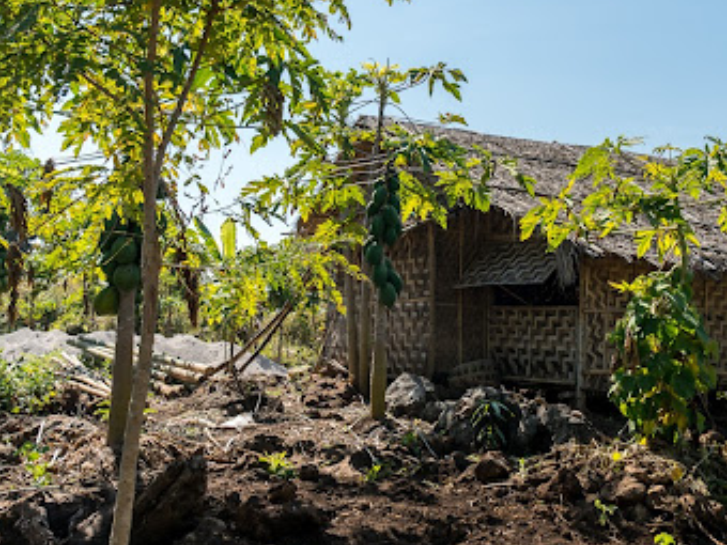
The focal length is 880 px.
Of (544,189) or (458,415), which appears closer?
(458,415)

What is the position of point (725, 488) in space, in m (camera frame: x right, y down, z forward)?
(2.60, 1.55, 6.20)

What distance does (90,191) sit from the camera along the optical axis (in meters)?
3.38

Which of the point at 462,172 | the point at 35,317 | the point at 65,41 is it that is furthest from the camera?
the point at 35,317

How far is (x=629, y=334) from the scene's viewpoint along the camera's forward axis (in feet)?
21.5

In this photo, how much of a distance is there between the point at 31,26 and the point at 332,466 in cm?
507

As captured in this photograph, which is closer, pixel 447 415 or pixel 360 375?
pixel 447 415

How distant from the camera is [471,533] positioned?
552cm

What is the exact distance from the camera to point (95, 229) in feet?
13.0

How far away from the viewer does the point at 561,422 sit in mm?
7845

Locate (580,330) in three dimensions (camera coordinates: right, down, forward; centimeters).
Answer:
(258, 69, 1033)

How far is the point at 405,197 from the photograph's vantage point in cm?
782

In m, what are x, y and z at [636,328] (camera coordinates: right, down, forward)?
(1.99, 0.41, 6.32)

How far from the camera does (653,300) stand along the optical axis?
251 inches

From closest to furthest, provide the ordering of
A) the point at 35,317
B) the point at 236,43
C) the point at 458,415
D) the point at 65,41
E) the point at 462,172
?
the point at 65,41 < the point at 236,43 < the point at 462,172 < the point at 458,415 < the point at 35,317

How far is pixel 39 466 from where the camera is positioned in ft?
18.5

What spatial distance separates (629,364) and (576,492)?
1.21 meters

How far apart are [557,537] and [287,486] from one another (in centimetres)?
167

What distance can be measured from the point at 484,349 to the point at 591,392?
5.54 ft

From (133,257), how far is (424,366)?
5920 millimetres

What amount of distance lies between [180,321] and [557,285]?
16.5 metres

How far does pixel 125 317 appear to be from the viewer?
19.0 feet

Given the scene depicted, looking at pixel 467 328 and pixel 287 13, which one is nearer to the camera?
pixel 287 13
